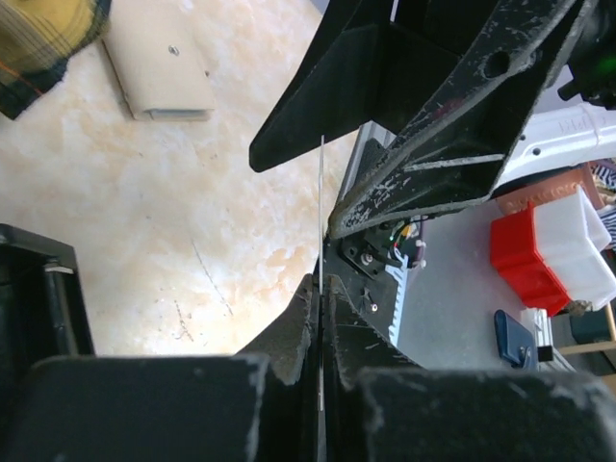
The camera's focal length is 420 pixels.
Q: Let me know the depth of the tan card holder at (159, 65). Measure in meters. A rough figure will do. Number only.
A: 0.33
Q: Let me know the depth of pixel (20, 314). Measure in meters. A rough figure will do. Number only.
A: 0.23
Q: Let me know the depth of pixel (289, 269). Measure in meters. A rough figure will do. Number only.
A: 0.39
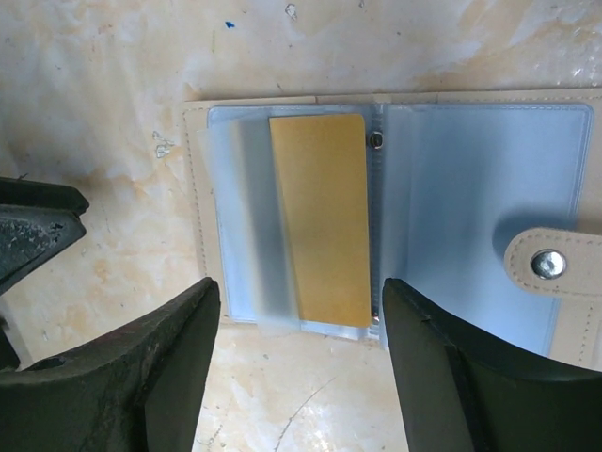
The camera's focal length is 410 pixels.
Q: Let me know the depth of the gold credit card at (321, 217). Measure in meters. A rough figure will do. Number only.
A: 0.16
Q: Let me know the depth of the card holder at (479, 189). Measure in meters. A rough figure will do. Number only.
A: 0.14
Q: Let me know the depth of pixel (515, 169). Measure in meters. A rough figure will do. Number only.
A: 0.13
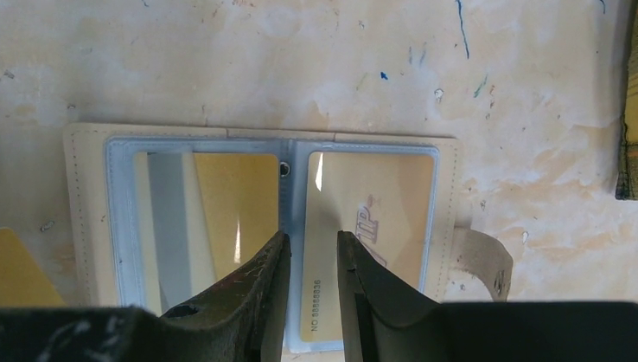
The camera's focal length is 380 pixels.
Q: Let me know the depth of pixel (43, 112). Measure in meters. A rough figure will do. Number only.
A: 0.14
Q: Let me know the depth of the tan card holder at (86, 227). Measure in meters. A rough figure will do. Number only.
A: 0.15
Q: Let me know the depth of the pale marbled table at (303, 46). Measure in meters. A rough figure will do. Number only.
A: 0.15
